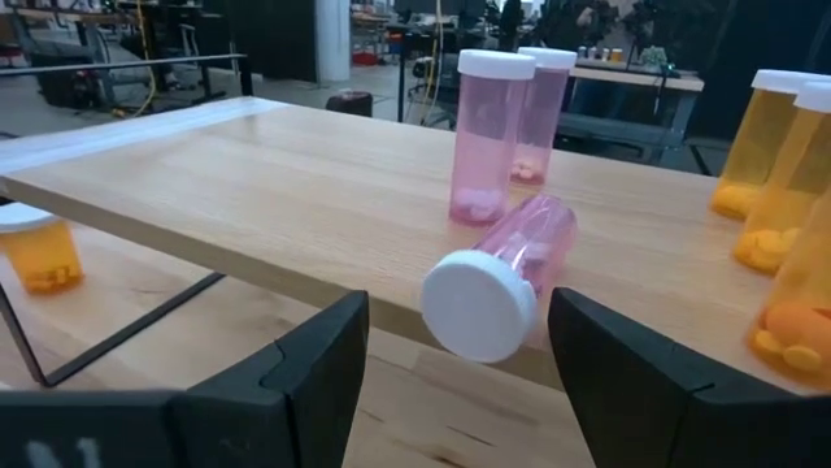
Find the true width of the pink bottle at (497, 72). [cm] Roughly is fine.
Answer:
2 centimetres.
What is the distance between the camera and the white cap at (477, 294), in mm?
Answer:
91 millimetres.
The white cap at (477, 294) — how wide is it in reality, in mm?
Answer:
24 millimetres.
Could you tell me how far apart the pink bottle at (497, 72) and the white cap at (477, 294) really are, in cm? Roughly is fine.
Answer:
8 centimetres.
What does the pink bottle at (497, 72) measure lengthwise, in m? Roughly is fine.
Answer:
0.06 metres.
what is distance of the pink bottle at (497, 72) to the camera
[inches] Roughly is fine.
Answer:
5 inches.
